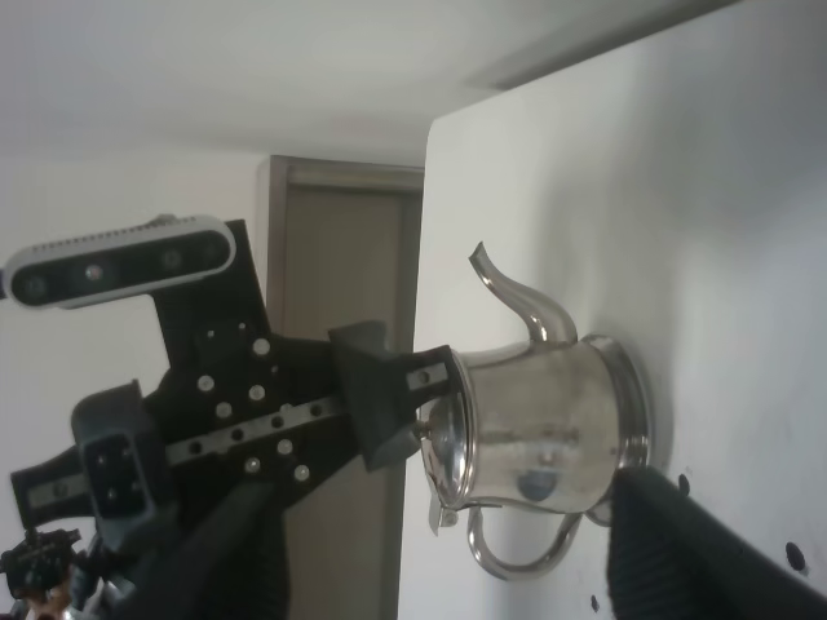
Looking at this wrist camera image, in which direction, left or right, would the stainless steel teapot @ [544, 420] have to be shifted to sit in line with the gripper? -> left
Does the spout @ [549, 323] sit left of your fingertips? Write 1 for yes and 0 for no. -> 0
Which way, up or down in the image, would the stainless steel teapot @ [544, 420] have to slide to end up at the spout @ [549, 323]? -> up
